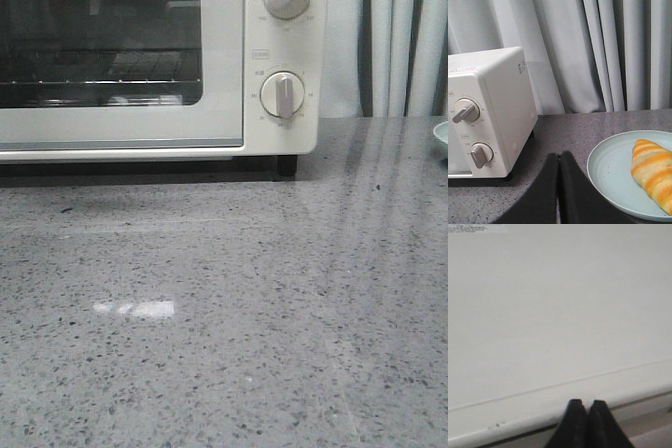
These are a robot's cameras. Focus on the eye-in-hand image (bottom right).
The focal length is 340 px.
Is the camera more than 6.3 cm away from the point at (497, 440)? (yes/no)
yes
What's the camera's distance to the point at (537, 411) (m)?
0.106
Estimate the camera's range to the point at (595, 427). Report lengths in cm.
9.4
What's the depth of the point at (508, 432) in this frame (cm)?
10.2
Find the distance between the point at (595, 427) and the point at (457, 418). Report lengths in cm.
4.0
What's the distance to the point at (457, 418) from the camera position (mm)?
102
